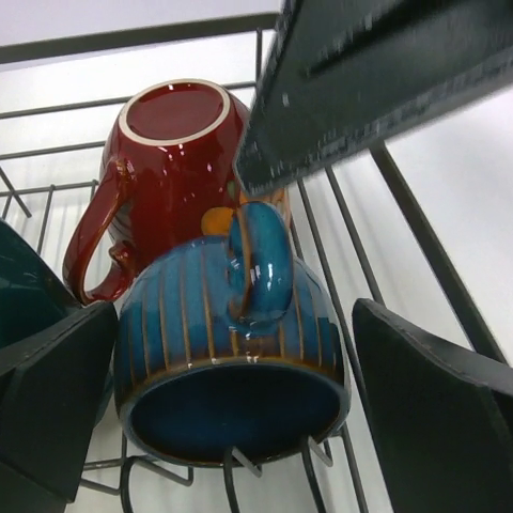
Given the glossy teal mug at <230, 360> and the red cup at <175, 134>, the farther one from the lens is the red cup.
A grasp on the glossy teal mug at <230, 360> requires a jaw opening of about 0.078 meters.
